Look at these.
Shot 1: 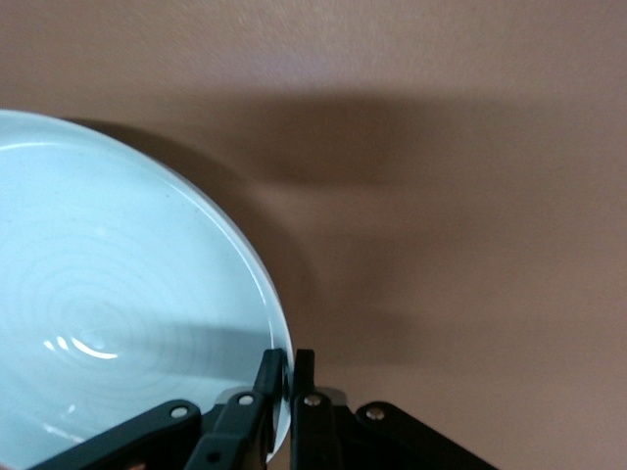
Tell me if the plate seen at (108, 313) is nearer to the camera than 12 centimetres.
No

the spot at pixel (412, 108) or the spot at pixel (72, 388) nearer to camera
The spot at pixel (412, 108)

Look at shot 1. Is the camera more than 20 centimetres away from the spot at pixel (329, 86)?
No

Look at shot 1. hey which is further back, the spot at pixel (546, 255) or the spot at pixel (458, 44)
The spot at pixel (546, 255)

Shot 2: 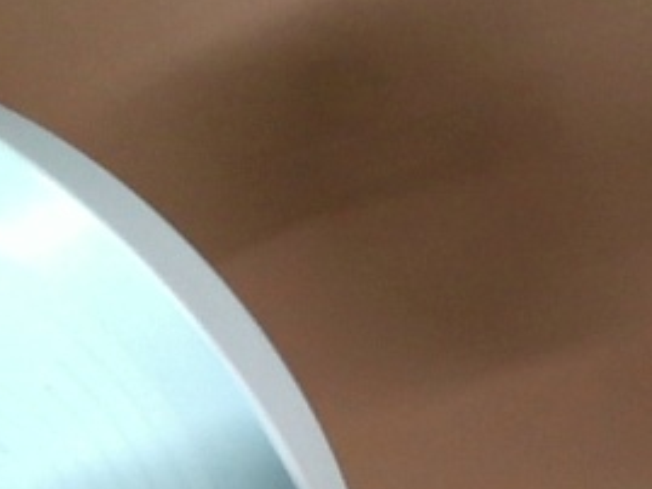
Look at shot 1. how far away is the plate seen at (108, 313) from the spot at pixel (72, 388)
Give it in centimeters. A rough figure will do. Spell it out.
Four centimetres

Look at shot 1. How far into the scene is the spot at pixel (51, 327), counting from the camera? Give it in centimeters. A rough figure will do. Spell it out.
Seventeen centimetres

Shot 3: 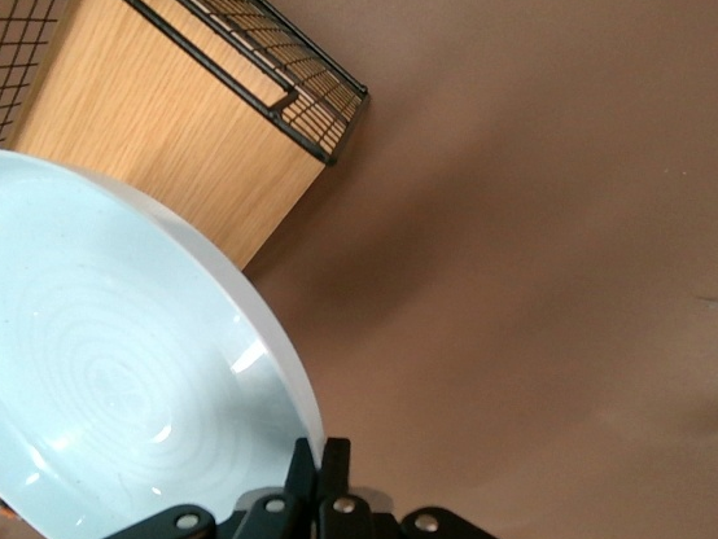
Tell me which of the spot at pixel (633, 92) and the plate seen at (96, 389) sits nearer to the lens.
The plate seen at (96, 389)

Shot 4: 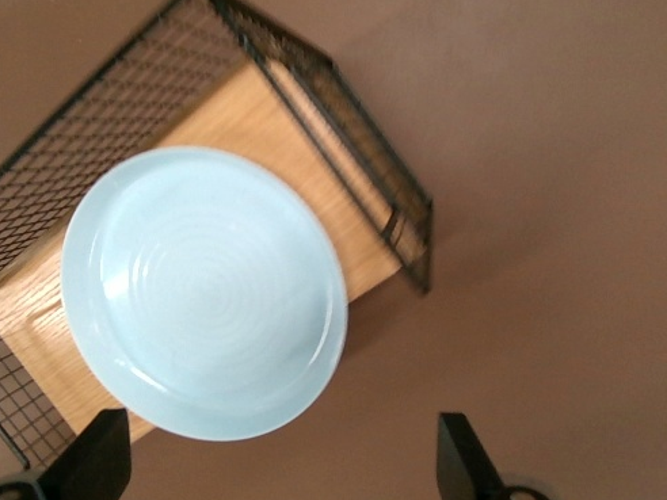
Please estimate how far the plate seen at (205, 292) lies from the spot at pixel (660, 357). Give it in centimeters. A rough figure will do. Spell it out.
Thirty-eight centimetres

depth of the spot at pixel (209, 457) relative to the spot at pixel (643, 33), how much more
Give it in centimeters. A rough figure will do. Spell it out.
Seventeen centimetres

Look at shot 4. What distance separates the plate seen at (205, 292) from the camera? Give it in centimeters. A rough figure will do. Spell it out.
Thirty-two centimetres

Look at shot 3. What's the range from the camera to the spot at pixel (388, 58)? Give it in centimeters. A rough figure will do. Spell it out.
Forty-one centimetres

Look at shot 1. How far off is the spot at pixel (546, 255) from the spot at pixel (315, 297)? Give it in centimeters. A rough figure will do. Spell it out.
Ten centimetres

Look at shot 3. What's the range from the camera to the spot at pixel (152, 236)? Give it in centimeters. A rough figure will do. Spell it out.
Fifteen centimetres

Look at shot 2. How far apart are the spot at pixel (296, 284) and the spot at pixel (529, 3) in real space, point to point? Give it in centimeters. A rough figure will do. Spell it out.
Eighteen centimetres

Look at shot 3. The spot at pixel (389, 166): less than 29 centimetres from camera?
No

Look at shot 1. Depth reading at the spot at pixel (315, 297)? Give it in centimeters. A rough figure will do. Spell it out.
Seventeen centimetres

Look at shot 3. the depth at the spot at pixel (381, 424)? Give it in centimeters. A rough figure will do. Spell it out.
Fifty-seven centimetres

